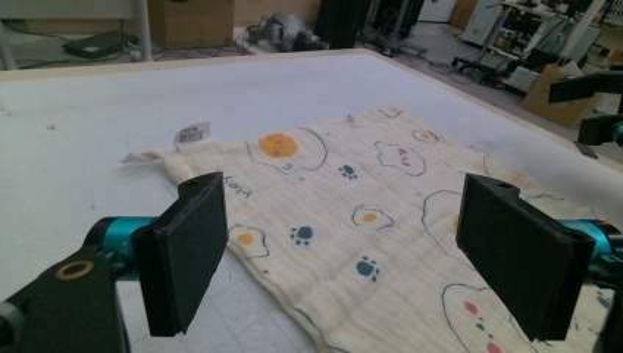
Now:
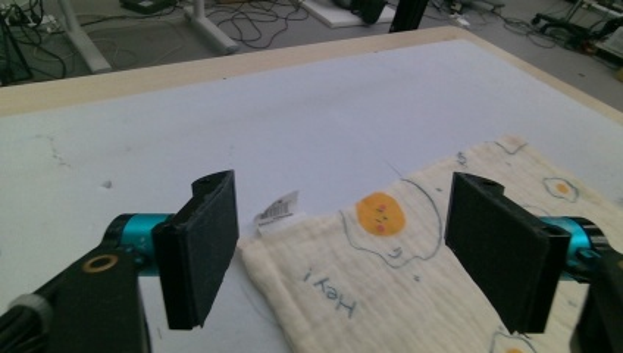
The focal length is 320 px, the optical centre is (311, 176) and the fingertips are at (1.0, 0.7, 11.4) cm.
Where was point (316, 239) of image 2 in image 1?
[224, 154]
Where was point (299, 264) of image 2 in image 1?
[208, 165]
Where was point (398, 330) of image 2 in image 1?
[283, 204]
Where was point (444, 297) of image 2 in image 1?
[321, 188]
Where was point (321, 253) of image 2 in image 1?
[227, 163]
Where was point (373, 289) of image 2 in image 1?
[267, 183]
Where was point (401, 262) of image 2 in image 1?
[291, 170]
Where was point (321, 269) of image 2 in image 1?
[226, 171]
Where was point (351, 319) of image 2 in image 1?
[247, 199]
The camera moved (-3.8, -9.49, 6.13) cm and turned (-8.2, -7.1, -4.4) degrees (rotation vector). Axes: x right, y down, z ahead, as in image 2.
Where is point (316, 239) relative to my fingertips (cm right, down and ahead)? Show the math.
Match in image 1: (224, 154)
Lens distortion: small
Without the rotation = (224, 154) rotated by (8.2, 7.1, 4.4) degrees = (268, 103)
Shift in y = 103 - 239 = -136 px
Pixels from centre = 103 - 176 = -73 px
Depth = (focal length · move down - pixels from centre · move ahead) / shift = (320 · (-9.49) - (-73) · 6.13) / (-136) = (-3036.8 - (-447.49)) / (-136) = -2589.31 / (-136) = 19.0 cm
Right of the camera = (x - centre x) · depth / focal length = (316 - 311) · 19.0 / 320 = 0.3 cm
Down from the camera = (y - centre y) · depth / focal length = (239 - 176) · 19.0 / 320 = 3.7 cm
Offset = (right, down, depth) - fingertips = (0.3, 3.7, 19.0) - (1.0, 0.7, 11.4) = (-0.7, 3.0, 7.6) cm
If I closed now, would that point be between the fingertips? no
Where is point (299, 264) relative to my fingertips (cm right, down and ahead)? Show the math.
Match in image 1: (208, 165)
Lens distortion: small
Without the rotation = (208, 165) rotated by (8.2, 7.1, 4.4) degrees = (252, 113)
Shift in y = 113 - 264 = -151 px
Pixels from centre = 113 - 176 = -63 px
Depth = (focal length · move down - pixels from centre · move ahead) / shift = (320 · (-9.49) - (-63) · 6.13) / (-151) = (-3036.8 - (-386.19)) / (-151) = -2650.61 / (-151) = 17.6 cm
Right of the camera = (x - centre x) · depth / focal length = (299 - 311) · 17.6 / 320 = -0.7 cm
Down from the camera = (y - centre y) · depth / focal length = (264 - 176) · 17.6 / 320 = 4.8 cm
Offset = (right, down, depth) - fingertips = (-0.7, 4.8, 17.6) - (1.0, 0.7, 11.4) = (-1.7, 4.1, 6.2) cm
If I closed now, would that point be between the fingertips? no
